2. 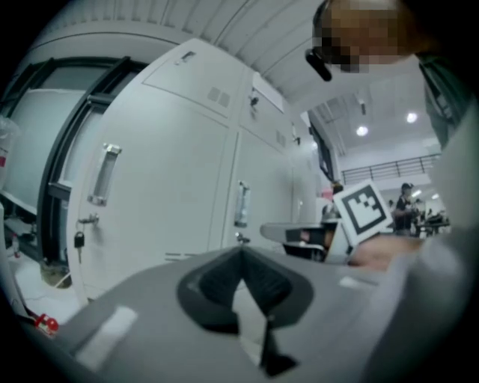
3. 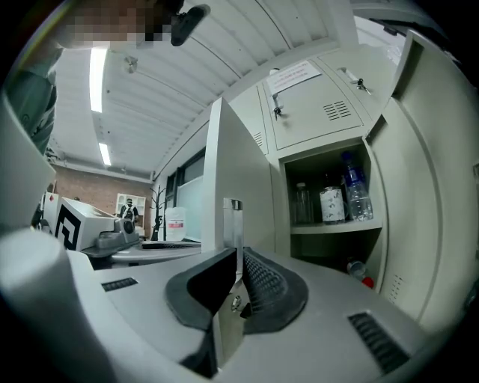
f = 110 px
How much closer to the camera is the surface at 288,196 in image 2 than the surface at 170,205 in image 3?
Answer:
260.3 centimeters
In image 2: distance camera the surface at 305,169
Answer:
about 55.0 centimeters
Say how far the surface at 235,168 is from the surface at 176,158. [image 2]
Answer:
about 14.0 centimeters
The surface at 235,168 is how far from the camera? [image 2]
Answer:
about 28.1 centimeters
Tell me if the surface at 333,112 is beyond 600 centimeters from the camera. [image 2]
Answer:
no
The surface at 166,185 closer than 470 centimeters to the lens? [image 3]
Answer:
yes
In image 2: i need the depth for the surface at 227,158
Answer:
about 27.1 centimeters
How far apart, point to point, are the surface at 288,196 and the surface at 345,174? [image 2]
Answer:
about 641.1 centimeters
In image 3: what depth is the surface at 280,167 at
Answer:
about 32.2 centimeters
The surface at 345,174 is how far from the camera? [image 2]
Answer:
about 435.1 centimeters
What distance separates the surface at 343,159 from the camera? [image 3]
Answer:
about 31.5 centimeters
